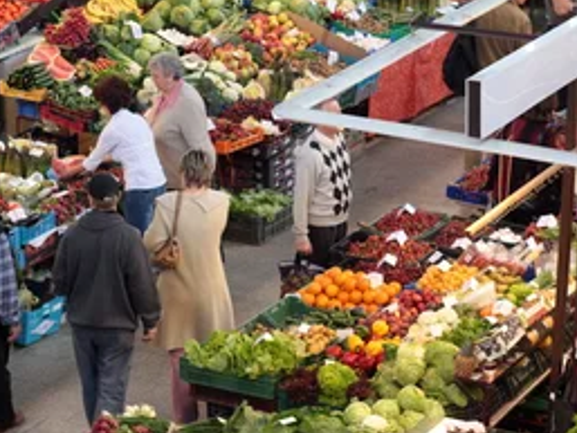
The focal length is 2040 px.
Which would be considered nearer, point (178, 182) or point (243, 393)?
point (243, 393)

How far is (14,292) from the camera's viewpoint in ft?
32.4

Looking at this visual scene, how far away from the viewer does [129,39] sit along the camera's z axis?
1391 cm

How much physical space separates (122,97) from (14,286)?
1681 mm

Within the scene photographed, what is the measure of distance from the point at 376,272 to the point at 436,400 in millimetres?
1604

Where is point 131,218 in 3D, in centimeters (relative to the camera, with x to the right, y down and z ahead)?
(-87, 1, 1138)

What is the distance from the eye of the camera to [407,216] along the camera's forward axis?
11.7 metres

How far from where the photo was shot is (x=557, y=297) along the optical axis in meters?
9.21

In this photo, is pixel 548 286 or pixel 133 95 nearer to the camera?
pixel 548 286

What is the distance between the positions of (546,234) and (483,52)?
103 inches

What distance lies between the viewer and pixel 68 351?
37.2 ft

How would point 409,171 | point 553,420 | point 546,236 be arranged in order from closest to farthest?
point 553,420 < point 546,236 < point 409,171

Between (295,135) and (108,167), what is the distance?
1698 mm

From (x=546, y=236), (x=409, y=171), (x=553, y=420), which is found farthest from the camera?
(x=409, y=171)

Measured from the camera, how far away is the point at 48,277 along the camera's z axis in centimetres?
1150

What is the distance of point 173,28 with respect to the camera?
47.5 ft

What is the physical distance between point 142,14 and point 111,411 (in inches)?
209

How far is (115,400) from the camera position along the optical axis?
32.3 feet

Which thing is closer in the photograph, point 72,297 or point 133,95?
point 72,297

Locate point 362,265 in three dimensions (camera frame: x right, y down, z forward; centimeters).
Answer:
(40, 27, 1098)

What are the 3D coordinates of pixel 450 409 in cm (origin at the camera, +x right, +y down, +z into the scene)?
(74, 88, 929)

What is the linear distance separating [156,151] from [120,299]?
2.21m

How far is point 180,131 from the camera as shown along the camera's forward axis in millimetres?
11619
